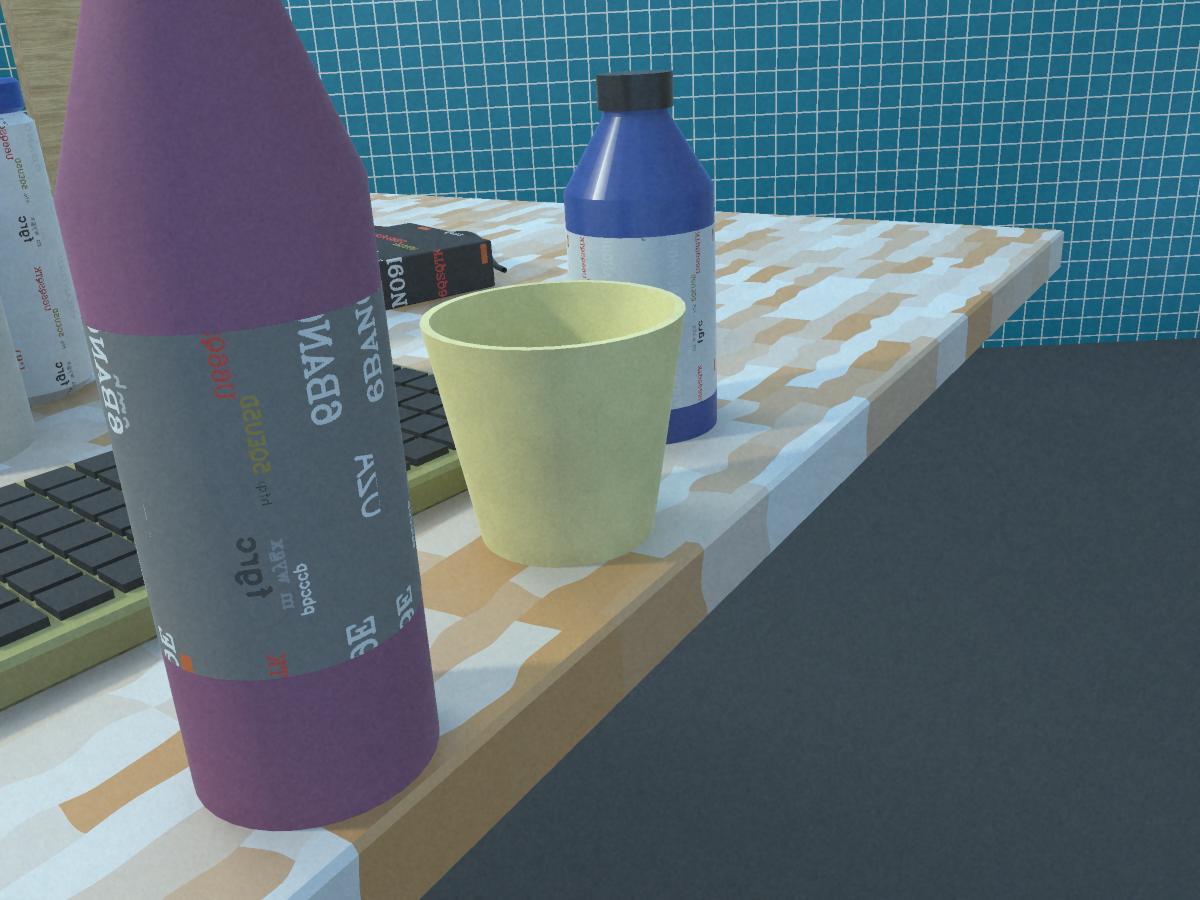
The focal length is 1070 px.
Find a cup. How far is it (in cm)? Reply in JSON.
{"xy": [559, 412], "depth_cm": 31.8}
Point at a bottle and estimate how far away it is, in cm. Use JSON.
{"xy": [650, 225], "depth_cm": 40.9}
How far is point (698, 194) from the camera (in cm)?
41.4
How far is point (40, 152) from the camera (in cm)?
51.9
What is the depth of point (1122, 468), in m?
2.064
